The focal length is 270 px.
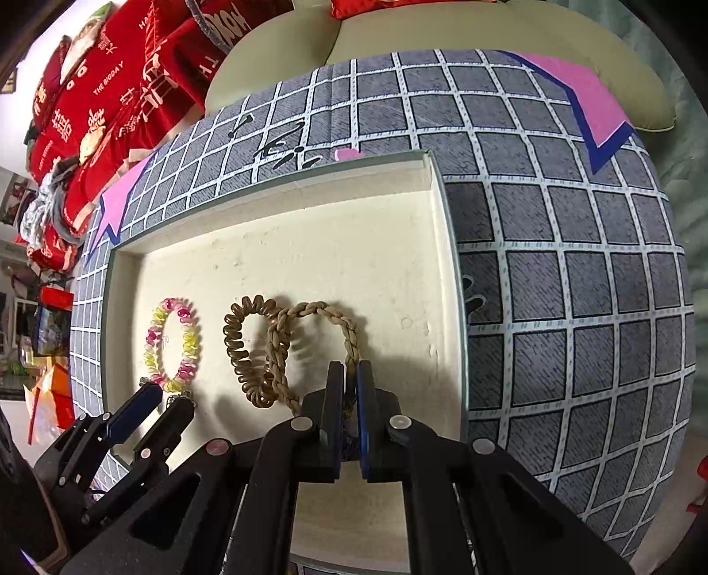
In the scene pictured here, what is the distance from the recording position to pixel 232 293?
16.5 centimetres

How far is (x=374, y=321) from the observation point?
0.447ft

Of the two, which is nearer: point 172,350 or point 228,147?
point 172,350

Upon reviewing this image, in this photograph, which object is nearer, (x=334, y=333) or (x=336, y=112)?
(x=334, y=333)

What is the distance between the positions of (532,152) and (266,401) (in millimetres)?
219

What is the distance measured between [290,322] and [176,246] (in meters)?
0.136

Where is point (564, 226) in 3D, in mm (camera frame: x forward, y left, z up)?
(114, -124, 43)

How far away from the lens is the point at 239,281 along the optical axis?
0.165m

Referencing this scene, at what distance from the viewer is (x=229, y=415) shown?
152 millimetres

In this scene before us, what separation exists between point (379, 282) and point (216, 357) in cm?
11.4

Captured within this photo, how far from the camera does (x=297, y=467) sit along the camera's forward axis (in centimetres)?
6.1

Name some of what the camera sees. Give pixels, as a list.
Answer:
- tan braided band (318, 336)

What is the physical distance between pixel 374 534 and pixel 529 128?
0.907 ft

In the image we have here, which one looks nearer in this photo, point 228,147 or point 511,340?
point 511,340

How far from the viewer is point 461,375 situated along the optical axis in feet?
0.311

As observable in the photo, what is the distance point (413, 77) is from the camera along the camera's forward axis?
15.5 cm

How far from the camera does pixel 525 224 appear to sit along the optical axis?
0.121m

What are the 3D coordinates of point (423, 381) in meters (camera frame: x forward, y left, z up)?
(0.125, -0.037, -0.038)
